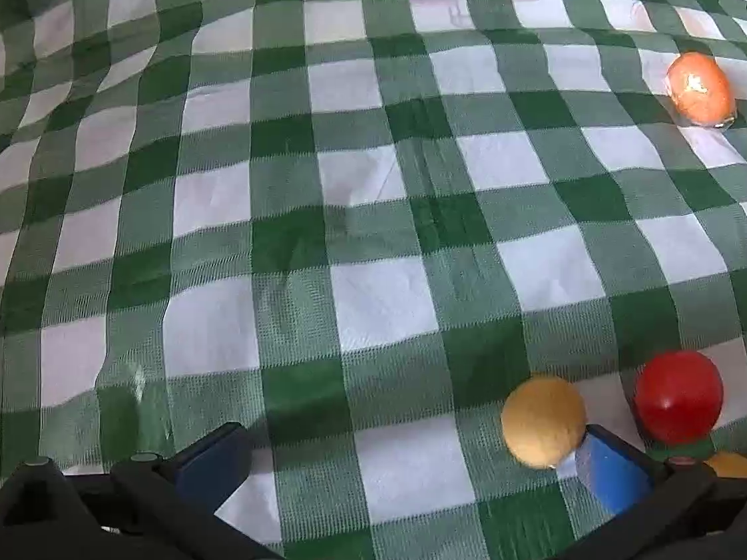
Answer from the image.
For someone behind the camera facing the same way, is the golden-brown fruit near (543, 415) on their right-hand side? -> Yes.
From the viewpoint of someone looking back toward the camera, is the red fruit near (680, 385) right of the golden-brown fruit near (543, 415)? -> No.
